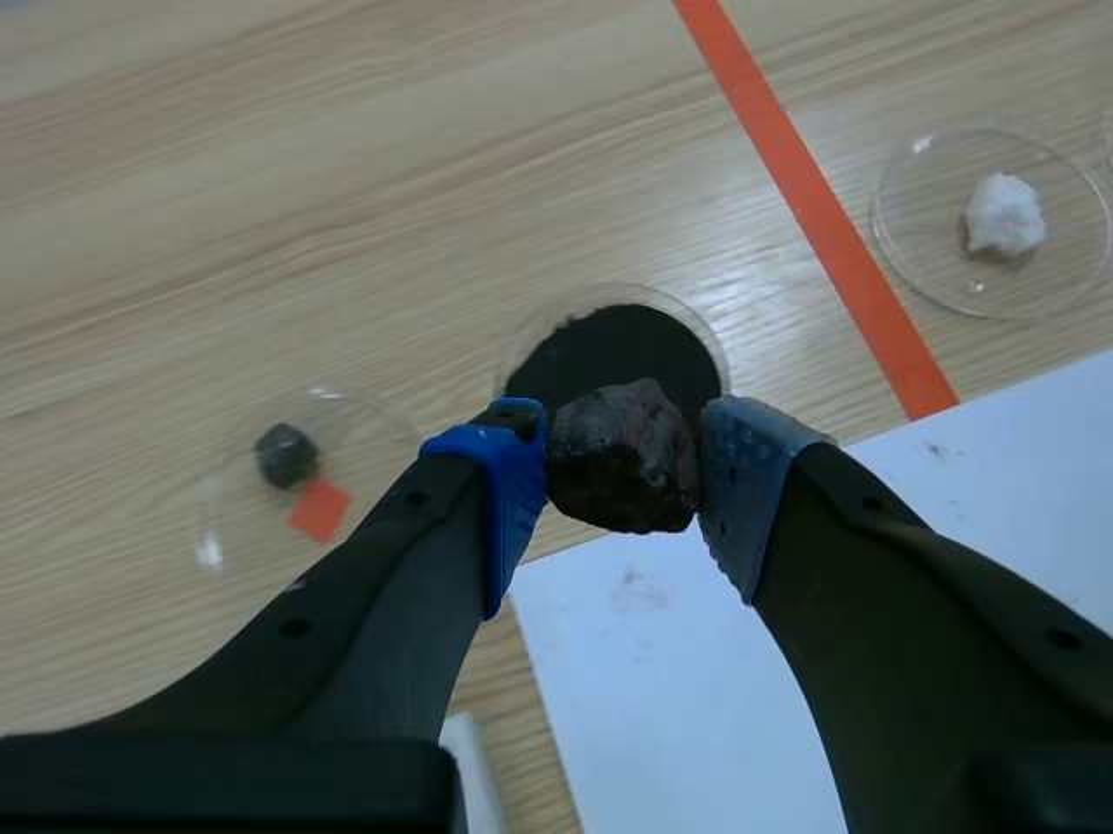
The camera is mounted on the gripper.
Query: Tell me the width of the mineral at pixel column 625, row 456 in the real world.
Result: 3.1 centimeters
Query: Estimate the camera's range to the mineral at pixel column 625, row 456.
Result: 12.9 centimeters
